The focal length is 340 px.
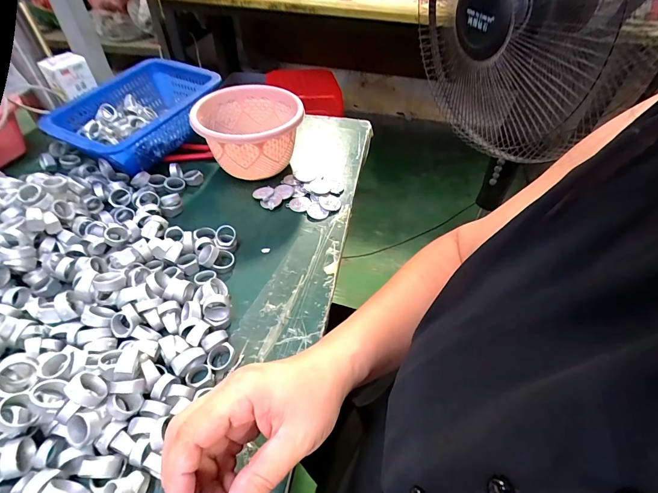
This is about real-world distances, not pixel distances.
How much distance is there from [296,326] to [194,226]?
193mm

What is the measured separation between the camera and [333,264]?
0.399 meters

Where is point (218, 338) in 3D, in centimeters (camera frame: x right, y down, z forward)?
(-10.1, 8.4, 31.5)

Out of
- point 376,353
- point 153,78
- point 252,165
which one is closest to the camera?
point 376,353

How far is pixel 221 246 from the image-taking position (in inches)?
15.52

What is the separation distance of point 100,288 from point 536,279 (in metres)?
0.355

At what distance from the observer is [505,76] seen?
0.495m

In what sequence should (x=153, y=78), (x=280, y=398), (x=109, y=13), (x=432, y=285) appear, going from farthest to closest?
(x=109, y=13), (x=153, y=78), (x=432, y=285), (x=280, y=398)

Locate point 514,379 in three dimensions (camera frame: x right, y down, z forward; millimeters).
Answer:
(85, 61, 158)

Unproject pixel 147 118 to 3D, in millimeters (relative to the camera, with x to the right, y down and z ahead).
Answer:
(-262, -184, 497)

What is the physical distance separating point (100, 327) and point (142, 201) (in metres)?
0.206

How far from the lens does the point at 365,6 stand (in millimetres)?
1066

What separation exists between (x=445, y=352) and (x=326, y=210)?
0.942 ft

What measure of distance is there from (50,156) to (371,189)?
1365mm

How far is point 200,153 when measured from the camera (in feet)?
1.732

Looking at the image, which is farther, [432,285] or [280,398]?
[432,285]

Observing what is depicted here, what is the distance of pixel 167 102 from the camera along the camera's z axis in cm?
57.9

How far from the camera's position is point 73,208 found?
1.336 ft

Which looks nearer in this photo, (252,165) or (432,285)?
(432,285)

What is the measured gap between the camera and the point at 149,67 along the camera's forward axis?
549 millimetres

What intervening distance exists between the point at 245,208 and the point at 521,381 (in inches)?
14.94

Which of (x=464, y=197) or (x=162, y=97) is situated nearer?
(x=162, y=97)

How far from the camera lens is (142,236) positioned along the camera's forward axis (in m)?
0.392
